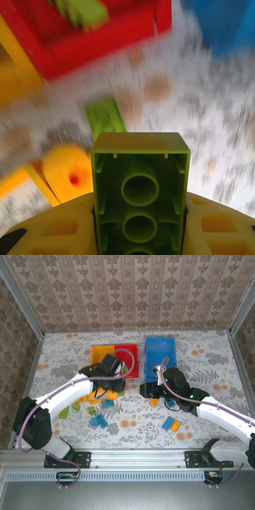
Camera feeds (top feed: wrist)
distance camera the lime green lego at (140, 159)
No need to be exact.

Depth: 7 centimeters.

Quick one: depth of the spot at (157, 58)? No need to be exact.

The camera is 22 centimeters from the spot at (157, 58).

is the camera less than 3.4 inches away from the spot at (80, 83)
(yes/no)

no

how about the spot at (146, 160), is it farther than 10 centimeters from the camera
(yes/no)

no

